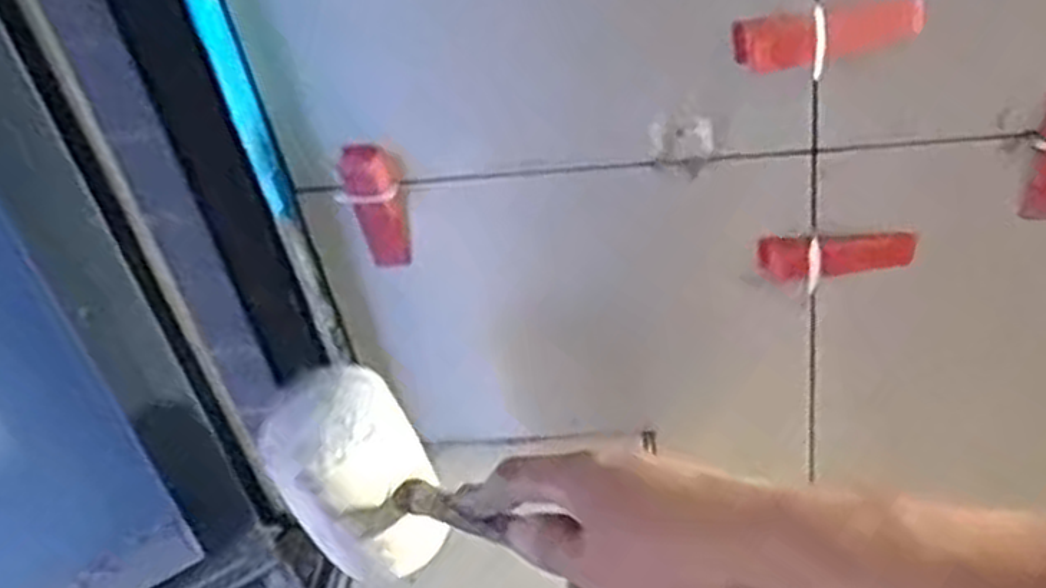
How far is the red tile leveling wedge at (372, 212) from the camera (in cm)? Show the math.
Opposite edges: (364, 143), (389, 268)
Actual span ≈ 6.9 cm
Span in the image = sqrt((389 - 364)^2 + (268 - 143)^2) = 127 px
Focal length ≈ 1050 px
Depth = focal length * actual span / span in the image = 1050 * 6.9 / 127 = 57.0 cm
